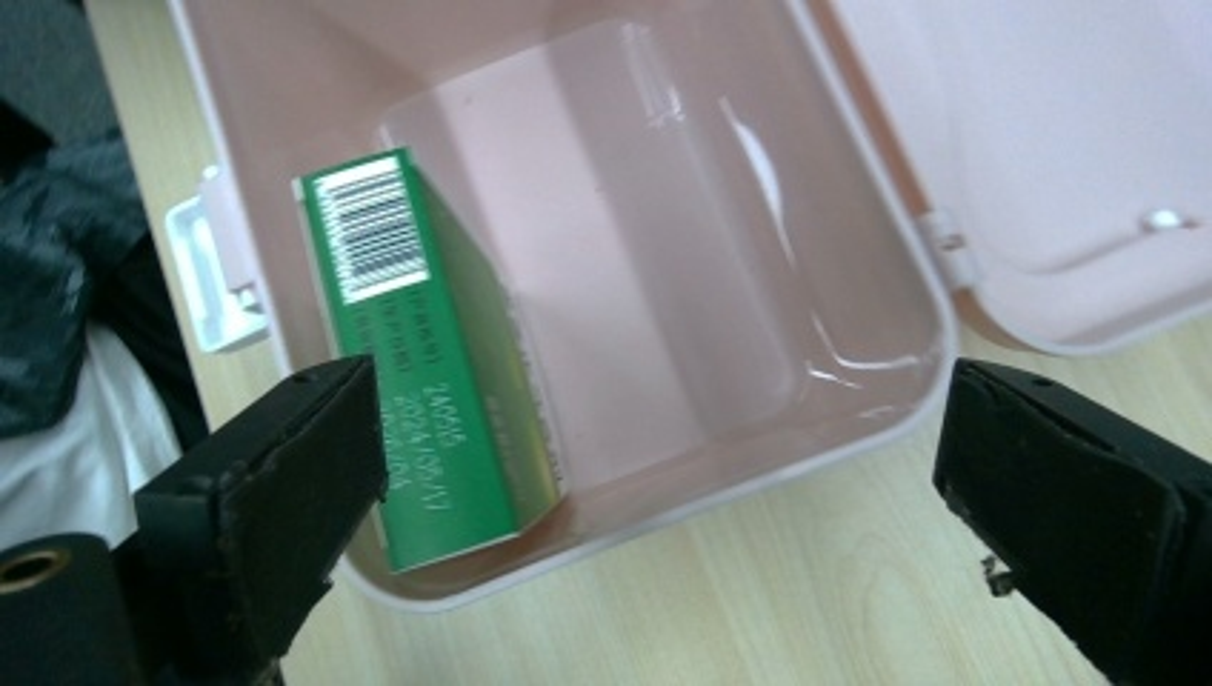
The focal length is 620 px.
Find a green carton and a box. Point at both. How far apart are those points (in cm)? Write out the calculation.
Green carton: at (415, 295), depth ≈ 13.7 cm
Box: at (730, 170), depth ≈ 28.0 cm
Offset across the image ≈ 11.9 cm
Depth offset = 28.0 − 13.7 = 14.3 cm
Total distance = √(offset across the image² + depth offset²) = √(11.9² + 14.3²) = 18.6 cm
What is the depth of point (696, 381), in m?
0.271
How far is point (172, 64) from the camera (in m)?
0.312
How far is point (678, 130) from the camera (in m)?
0.286
